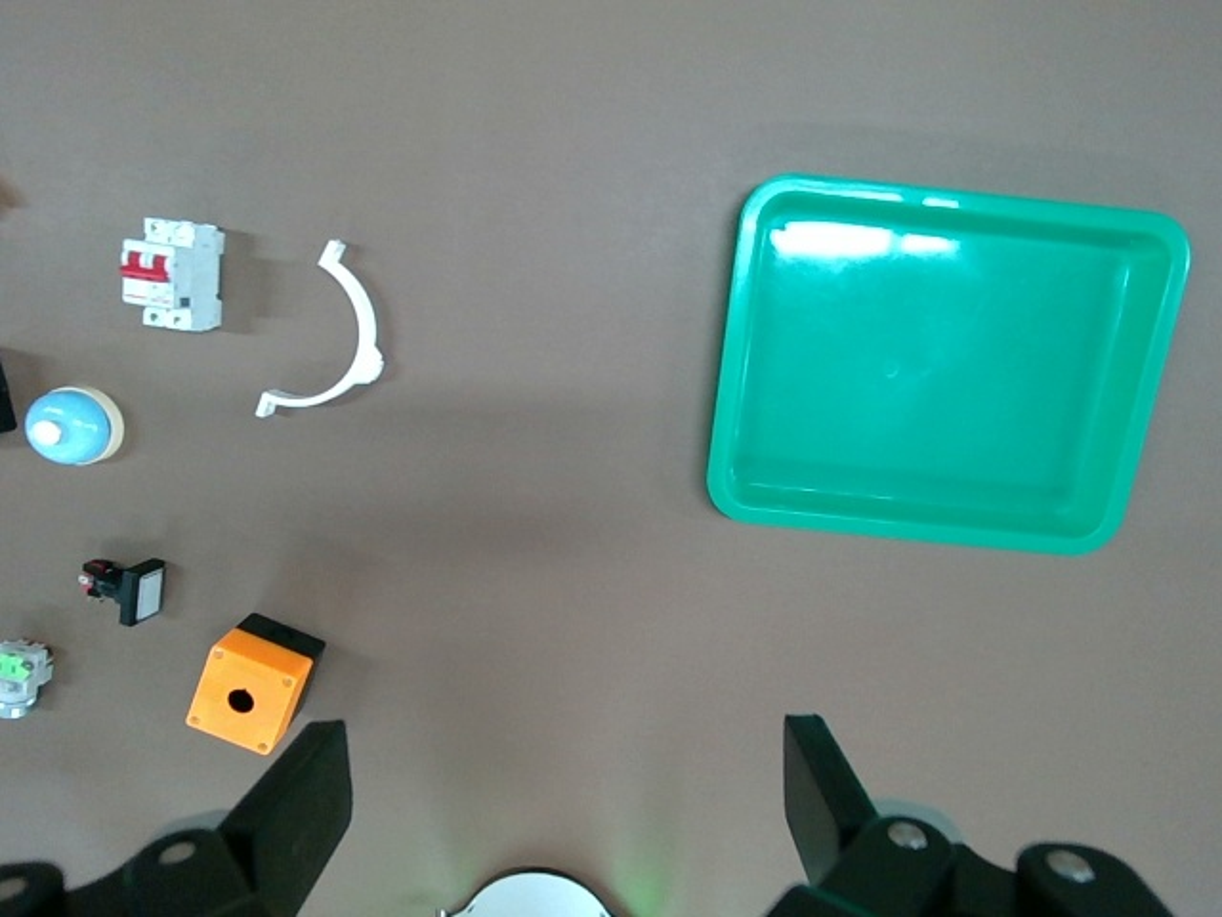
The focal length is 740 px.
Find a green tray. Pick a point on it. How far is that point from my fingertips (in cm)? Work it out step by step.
Where the fingertips would meet: pixel (566, 730), depth ≈ 16.4 cm
Green tray: pixel (944, 358), depth ≈ 58.3 cm
Forward = object depth - fingertip depth = 58.3 - 16.4 = 41.9 cm
Right of the fingertips ≈ 27.1 cm
Down from the fingertips ≈ -14.2 cm
Straight-line distance = √(forward² + right² + down²) = √(41.9² + 27.1² + (-14.2)²) = 51.9 cm
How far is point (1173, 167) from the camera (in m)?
0.547
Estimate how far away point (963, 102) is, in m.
0.541
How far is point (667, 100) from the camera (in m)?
0.545
